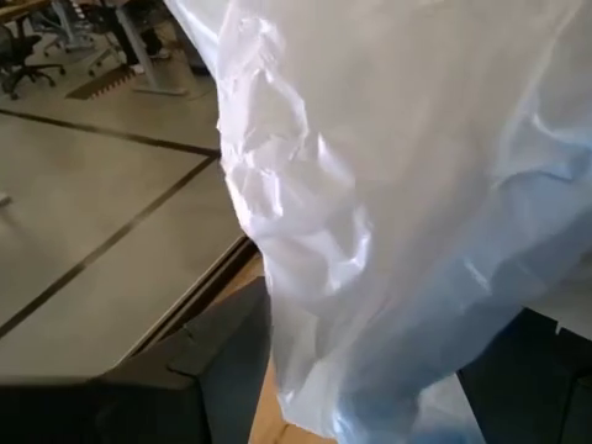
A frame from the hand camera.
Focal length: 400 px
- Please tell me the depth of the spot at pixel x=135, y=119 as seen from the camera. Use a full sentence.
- The photo places the spot at pixel x=135, y=119 at a depth of 3.26 m.
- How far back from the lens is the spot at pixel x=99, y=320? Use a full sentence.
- The spot at pixel x=99, y=320 has a depth from the camera of 1.66 m.
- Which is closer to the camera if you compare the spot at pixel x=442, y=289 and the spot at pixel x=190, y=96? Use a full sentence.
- Of the spot at pixel x=442, y=289 and the spot at pixel x=190, y=96, the one in front from the camera's view is the spot at pixel x=442, y=289.
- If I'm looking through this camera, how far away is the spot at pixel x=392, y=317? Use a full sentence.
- From the look of it, the spot at pixel x=392, y=317 is 0.07 m from the camera.
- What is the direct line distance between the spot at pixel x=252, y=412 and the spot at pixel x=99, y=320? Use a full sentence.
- A string stretched from the spot at pixel x=252, y=412 to the spot at pixel x=99, y=320 would measure 1.79 m.
